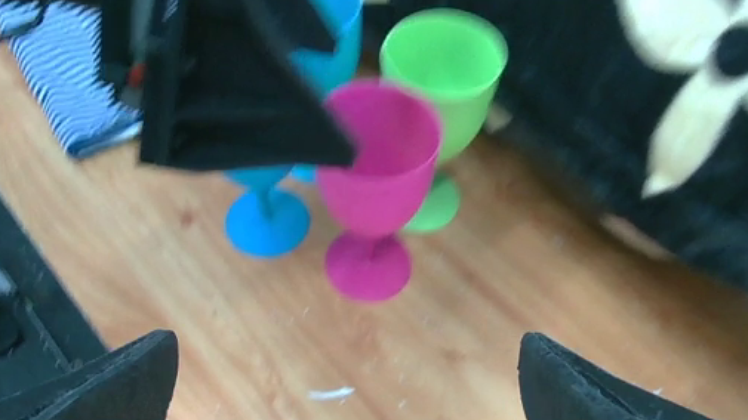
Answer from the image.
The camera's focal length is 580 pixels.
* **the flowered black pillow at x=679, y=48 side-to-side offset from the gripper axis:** right by 0.20 m
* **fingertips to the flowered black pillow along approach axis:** 0.26 m
